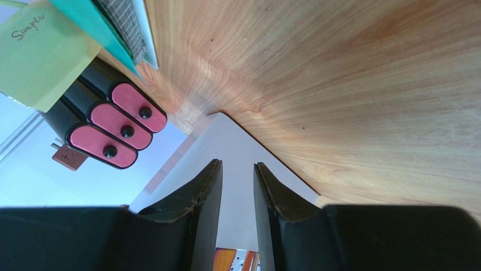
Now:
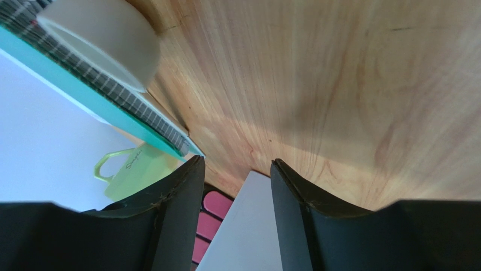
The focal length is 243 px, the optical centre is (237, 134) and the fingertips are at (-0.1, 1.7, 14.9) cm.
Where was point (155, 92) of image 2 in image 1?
out of view
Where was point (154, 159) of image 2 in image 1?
[67, 38]
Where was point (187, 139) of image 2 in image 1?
[146, 43]
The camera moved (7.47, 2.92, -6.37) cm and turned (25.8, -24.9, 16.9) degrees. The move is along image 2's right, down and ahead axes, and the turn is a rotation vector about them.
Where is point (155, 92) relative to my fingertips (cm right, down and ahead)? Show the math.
Match in image 1: out of view, so can't triangulate
Depth ≈ 20.1 cm
Right of the camera = (x - centre x) · depth / focal length = (155 - 237) · 20.1 / 243 = -6.8 cm
Down from the camera = (y - centre y) · depth / focal length = (92 - 134) · 20.1 / 243 = -3.5 cm
Offset = (right, down, depth) - fingertips = (-6.8, -3.5, 20.1) - (-0.1, 1.7, 14.9) = (-6.7, -5.2, 5.2) cm
Would the fingertips close on that exact spot? no
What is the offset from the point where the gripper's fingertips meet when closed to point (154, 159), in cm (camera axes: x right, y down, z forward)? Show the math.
Match in image 1: (67, 38)
Lens distortion: small
Without the rotation = (67, 38) rotated by (-25.8, 24.9, -16.9) degrees = (195, 187)
Parallax in x = 195 - 154 = 41 px
Pixels from centre = 195 - 237 = -42 px
Depth = (focal length · move right - pixels from centre · move ahead) / parallax = (243 · 7.47 - (-42) · (-6.37)) / 41 = (1815.21 - 267.54) / 41 = 1547.67 / 41 = 37.7 cm
Right of the camera = (x - centre x) · depth / focal length = (154 - 237) · 37.7 / 243 = -12.9 cm
Down from the camera = (y - centre y) · depth / focal length = (159 - 134) · 37.7 / 243 = 3.9 cm
Offset = (right, down, depth) - fingertips = (-12.9, 3.9, 37.7) - (-0.1, 1.7, 14.9) = (-12.8, 2.2, 22.8) cm
Would the fingertips close on that exact spot? no
